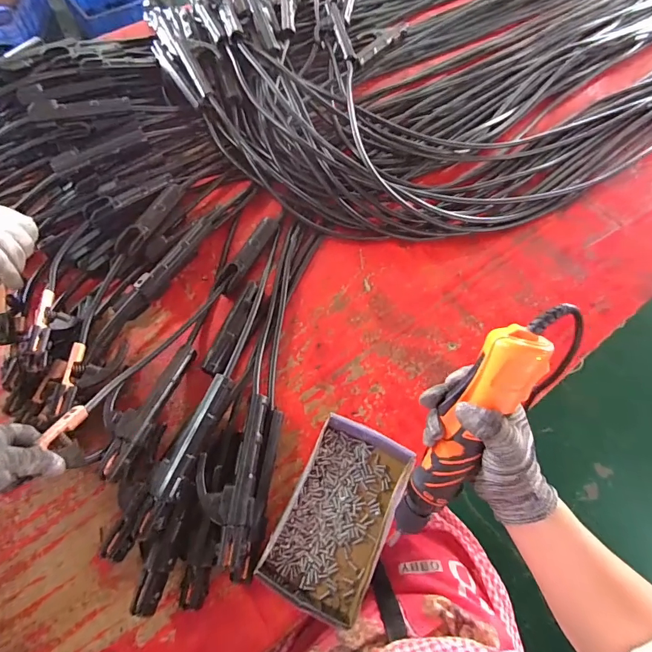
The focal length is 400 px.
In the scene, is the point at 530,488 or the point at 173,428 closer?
the point at 530,488

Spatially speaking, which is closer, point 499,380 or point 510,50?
point 499,380

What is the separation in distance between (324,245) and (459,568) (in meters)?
0.52

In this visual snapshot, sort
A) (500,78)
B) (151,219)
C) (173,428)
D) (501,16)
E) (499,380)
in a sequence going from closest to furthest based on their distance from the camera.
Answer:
(499,380)
(173,428)
(151,219)
(500,78)
(501,16)

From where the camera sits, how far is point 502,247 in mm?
693

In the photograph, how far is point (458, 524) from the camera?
623mm

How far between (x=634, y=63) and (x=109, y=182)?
1125 millimetres

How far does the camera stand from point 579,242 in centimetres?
68.7

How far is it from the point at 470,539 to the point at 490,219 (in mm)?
513

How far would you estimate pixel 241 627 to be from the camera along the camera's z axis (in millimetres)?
458

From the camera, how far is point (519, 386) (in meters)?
0.32

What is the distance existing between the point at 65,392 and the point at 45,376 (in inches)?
2.88

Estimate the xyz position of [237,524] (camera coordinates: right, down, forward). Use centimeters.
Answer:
(-9.7, 21.9, 44.5)

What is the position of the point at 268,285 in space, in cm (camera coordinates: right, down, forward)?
(-9.1, -6.5, 63.5)

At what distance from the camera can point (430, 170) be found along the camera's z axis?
742 mm

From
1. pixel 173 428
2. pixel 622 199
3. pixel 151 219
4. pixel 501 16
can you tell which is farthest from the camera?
pixel 501 16

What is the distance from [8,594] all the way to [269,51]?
2.953ft

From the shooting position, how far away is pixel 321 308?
2.090ft

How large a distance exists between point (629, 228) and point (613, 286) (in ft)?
0.44

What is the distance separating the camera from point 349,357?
23.63 inches

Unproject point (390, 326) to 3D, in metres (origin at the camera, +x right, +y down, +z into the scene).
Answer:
(0.100, 0.000, 0.624)

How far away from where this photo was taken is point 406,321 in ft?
2.06

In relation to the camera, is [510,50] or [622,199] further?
[510,50]
